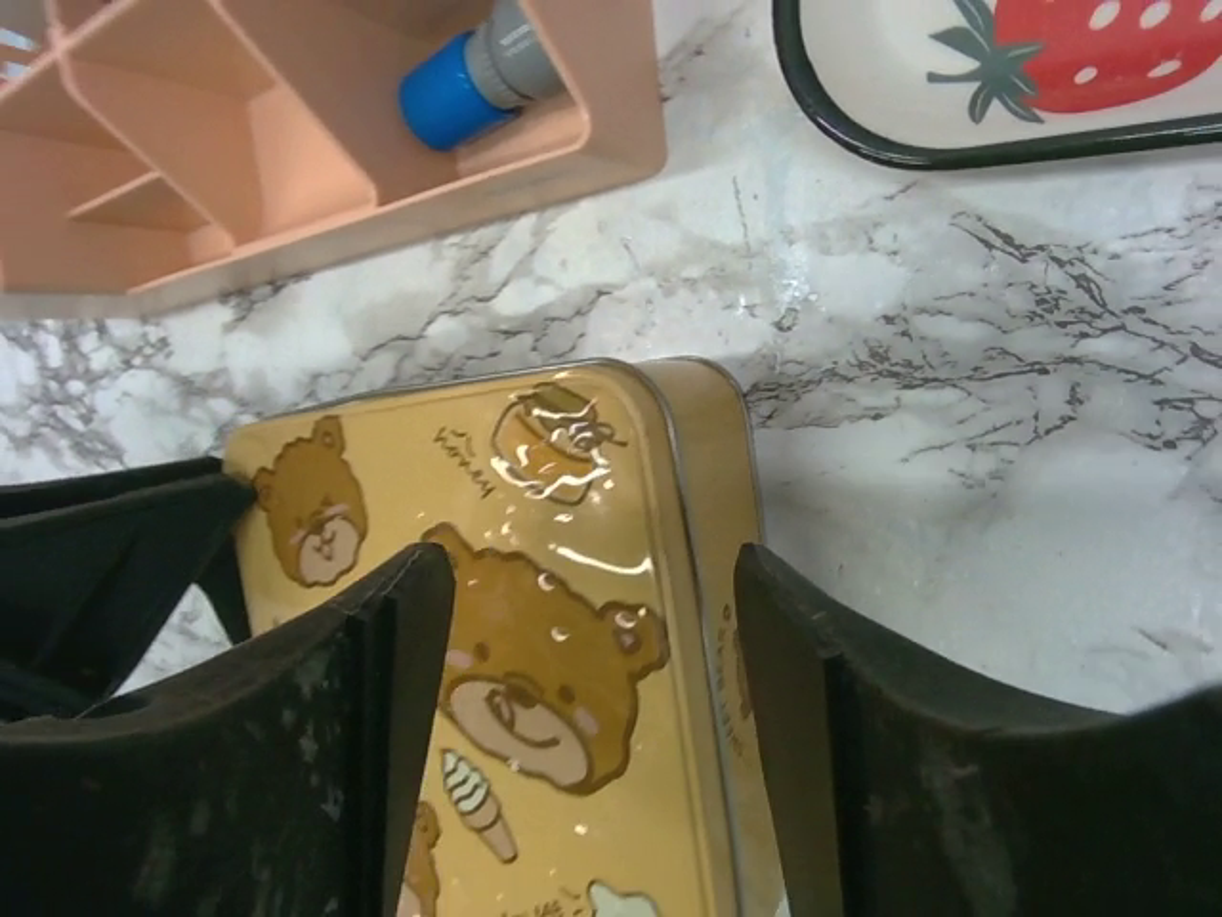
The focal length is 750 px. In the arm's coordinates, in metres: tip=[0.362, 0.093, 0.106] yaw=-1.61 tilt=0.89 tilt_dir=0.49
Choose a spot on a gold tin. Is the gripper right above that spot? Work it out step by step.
Gold tin: pixel (583, 491)
Where the gripper would land: (678, 525)
Offset right in the image ≈ -0.023 m
Offset up in the image ≈ 0.008 m
Image right, in the arm's axes = (cos(yaw), sin(yaw)) = (cos(-1.61), sin(-1.61)) = (-0.039, -0.999)
Image up, in the arm's axes = (-sin(yaw), cos(yaw)) = (0.999, -0.039)
Move = offset right × image right + offset up × image up = -0.023 × (-0.039, -0.999) + 0.008 × (0.999, -0.039) = (0.009, 0.023) m
Target = tip + move = (0.362, 0.093) + (0.009, 0.023) = (0.371, 0.116) m
Distance to move = √(0.009² + 0.023²) = 0.025 m
Lined up (within 0.02 m)? 0.025 ≥ 0.02, so no
